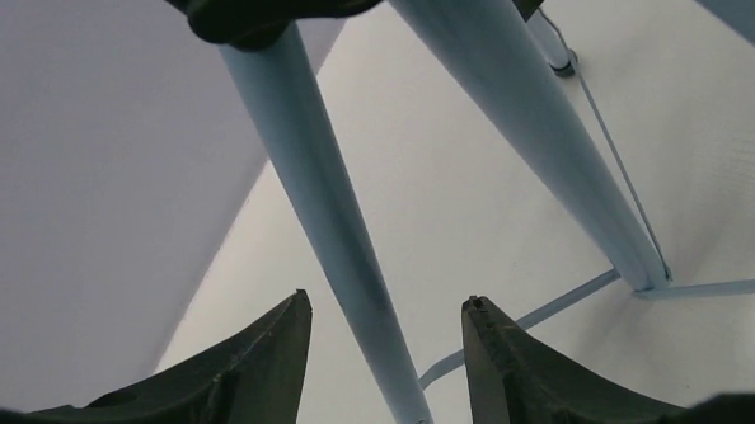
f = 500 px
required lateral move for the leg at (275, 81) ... Left.
